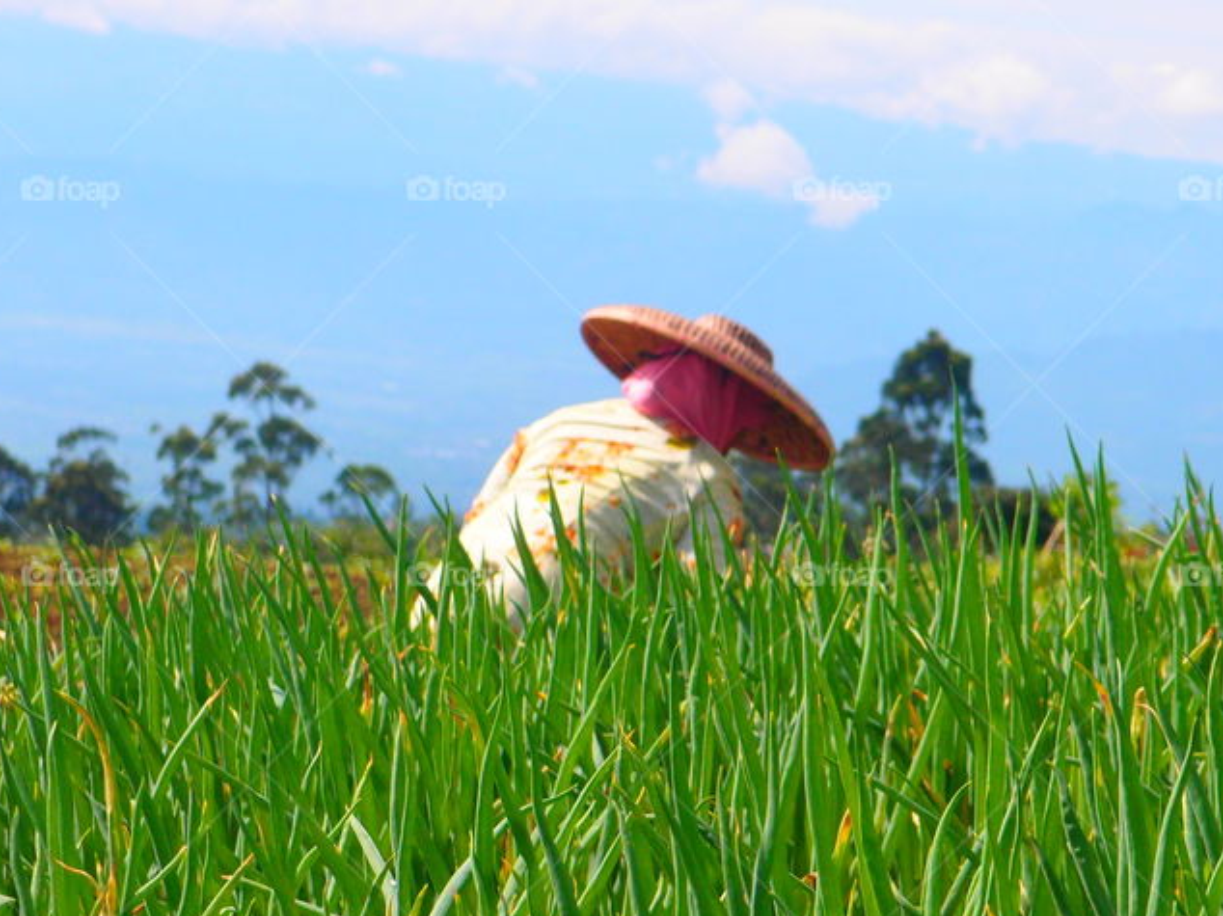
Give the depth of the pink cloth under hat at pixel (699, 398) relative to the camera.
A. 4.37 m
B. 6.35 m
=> A.
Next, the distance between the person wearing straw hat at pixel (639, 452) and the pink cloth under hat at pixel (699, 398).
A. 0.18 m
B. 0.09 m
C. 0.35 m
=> A.
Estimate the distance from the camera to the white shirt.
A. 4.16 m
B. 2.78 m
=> A.
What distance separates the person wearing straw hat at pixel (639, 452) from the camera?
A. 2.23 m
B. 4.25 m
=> B.
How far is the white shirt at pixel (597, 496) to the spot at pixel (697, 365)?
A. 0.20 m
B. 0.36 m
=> B.
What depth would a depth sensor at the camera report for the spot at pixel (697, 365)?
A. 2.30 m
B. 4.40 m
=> B.
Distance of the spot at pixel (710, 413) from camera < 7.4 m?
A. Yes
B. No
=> A.
